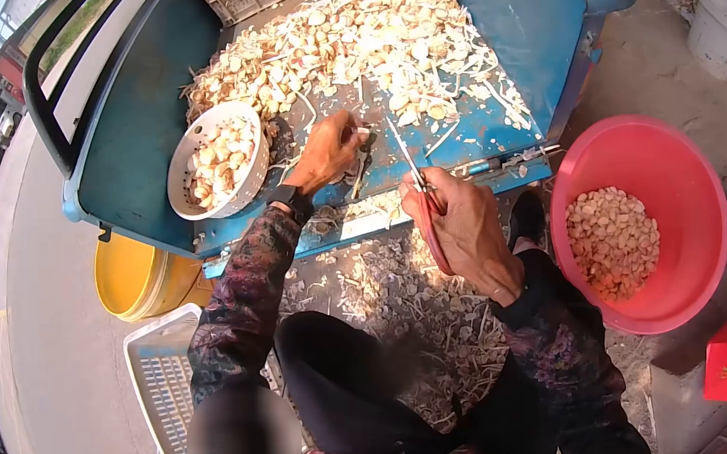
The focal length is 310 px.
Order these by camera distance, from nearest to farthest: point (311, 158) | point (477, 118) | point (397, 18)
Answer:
point (311, 158)
point (477, 118)
point (397, 18)

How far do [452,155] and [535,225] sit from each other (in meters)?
0.412

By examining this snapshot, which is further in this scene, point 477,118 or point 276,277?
point 477,118

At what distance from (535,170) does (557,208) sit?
0.229 feet

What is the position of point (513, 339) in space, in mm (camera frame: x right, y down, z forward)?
(153, 120, 280)

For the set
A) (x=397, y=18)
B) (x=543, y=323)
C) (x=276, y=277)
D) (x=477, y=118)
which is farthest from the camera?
(x=397, y=18)

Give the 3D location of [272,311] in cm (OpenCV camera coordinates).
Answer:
(-9.9, 9.2, 32.0)

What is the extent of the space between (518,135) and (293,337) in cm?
40.0

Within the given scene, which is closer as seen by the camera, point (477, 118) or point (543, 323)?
point (543, 323)

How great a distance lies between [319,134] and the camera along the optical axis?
380 mm

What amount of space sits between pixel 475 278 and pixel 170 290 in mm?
630

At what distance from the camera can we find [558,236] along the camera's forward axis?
388mm

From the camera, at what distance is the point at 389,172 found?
1.421 ft

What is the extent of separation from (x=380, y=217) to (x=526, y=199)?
0.475 meters

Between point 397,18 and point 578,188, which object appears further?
point 578,188

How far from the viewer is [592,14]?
6.53 inches

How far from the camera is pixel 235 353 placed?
247 mm

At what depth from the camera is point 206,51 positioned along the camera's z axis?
64.7 centimetres

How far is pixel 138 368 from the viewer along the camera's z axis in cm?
57.2

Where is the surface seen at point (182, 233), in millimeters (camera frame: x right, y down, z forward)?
(-315, 17, 474)

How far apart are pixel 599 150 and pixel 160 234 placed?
903 mm

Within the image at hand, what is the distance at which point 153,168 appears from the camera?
1.417 ft

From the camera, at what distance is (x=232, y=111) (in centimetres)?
50.6
